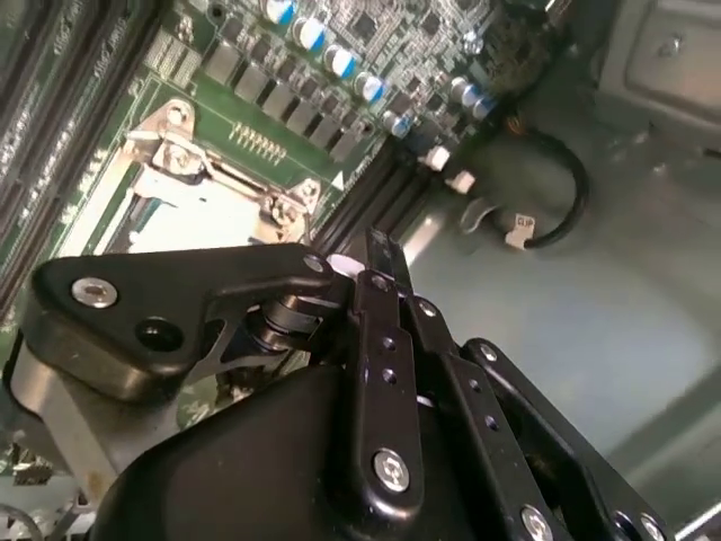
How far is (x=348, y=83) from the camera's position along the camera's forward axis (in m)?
0.16

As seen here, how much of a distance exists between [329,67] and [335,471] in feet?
0.42

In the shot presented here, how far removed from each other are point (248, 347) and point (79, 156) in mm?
87

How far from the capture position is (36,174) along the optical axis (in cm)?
13.3

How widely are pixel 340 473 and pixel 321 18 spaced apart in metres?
0.14

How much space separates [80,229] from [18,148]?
31mm

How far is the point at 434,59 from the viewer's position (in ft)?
0.55

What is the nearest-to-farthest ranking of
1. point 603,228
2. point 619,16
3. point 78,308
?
point 78,308
point 619,16
point 603,228

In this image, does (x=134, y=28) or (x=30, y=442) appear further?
(x=134, y=28)

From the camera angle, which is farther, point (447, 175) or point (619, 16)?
point (447, 175)

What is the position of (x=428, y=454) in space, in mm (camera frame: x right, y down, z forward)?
(12, 32, 77)

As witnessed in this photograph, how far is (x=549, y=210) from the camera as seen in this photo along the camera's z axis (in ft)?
0.57

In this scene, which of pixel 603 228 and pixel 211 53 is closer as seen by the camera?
pixel 211 53

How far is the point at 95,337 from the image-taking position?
6.2cm

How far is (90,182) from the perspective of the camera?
142 mm

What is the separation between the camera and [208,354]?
93 millimetres

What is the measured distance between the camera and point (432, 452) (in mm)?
78

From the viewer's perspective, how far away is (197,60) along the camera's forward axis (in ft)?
0.44

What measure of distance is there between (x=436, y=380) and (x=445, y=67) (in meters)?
0.13

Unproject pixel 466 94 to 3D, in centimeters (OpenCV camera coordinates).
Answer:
(4.2, -6.9, 17.4)

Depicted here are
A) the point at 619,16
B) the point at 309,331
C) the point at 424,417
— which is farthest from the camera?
the point at 619,16

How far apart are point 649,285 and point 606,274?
0.01 metres

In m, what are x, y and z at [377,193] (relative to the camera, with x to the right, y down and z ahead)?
(0.008, -0.033, 0.192)
